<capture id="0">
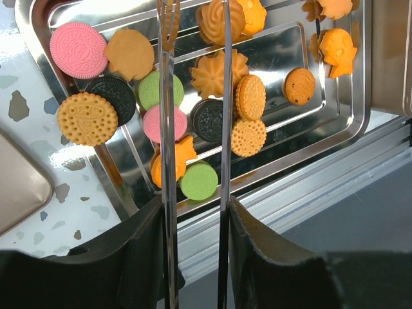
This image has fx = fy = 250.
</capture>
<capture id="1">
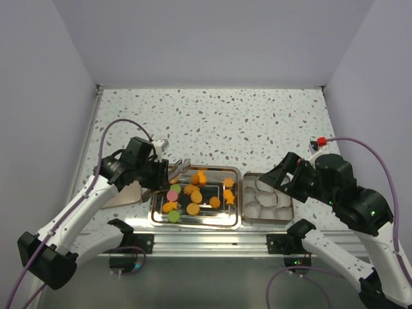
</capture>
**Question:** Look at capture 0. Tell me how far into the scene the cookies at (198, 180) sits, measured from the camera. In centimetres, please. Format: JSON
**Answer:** {"estimate_cm": 29}

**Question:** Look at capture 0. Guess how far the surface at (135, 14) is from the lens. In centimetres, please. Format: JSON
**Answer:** {"estimate_cm": 22}

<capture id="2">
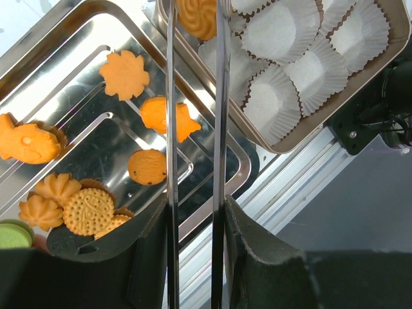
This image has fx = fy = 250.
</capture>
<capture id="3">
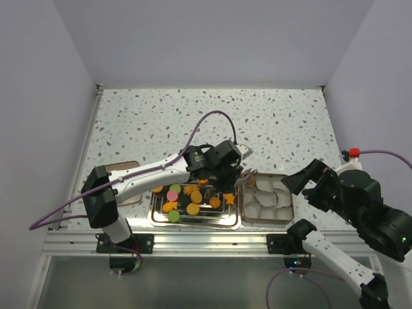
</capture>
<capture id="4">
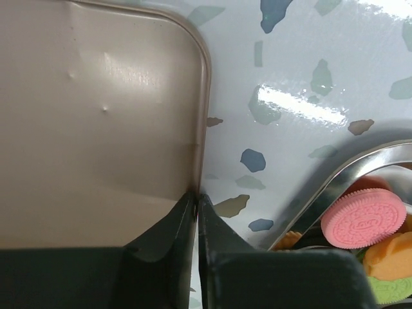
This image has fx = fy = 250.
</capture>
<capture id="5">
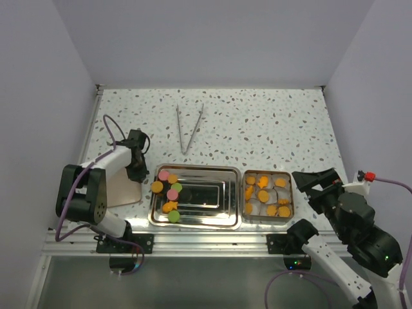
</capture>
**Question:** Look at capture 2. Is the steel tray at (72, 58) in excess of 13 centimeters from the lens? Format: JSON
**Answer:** {"estimate": true}

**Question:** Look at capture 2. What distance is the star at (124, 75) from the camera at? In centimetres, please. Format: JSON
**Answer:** {"estimate_cm": 23}

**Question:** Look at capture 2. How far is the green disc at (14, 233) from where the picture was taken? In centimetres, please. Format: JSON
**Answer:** {"estimate_cm": 25}

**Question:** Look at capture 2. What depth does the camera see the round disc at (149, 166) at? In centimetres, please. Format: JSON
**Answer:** {"estimate_cm": 27}

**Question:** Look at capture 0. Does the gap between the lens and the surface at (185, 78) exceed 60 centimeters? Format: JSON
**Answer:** {"estimate": false}

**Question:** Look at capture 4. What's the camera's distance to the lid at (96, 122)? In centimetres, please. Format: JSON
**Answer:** {"estimate_cm": 12}

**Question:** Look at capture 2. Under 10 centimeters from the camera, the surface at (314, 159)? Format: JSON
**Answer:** {"estimate": false}

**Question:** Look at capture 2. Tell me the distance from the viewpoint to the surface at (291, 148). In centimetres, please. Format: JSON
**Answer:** {"estimate_cm": 25}

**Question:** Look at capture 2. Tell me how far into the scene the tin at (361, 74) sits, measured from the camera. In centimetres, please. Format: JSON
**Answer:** {"estimate_cm": 27}

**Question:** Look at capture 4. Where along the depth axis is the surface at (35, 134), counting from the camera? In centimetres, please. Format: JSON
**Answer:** {"estimate_cm": 13}

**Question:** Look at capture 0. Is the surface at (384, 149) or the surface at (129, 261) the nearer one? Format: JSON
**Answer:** {"estimate": "surface at (129, 261)"}

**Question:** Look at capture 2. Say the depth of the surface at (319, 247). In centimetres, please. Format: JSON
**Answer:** {"estimate_cm": 38}

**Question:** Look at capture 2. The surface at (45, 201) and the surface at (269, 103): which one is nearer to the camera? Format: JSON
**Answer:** {"estimate": "surface at (45, 201)"}

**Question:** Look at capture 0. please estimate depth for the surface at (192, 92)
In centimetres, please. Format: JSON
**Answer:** {"estimate_cm": 26}

